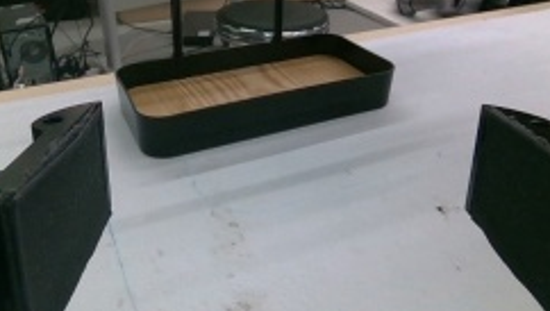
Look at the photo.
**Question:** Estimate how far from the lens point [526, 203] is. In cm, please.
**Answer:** 8.8 cm

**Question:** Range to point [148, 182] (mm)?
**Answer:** 301 mm

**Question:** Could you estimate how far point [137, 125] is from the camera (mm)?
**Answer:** 316 mm

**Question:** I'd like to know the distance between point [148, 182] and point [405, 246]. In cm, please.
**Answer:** 15.2 cm

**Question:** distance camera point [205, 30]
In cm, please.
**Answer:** 160.9 cm

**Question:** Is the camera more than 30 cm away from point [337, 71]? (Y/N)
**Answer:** Y

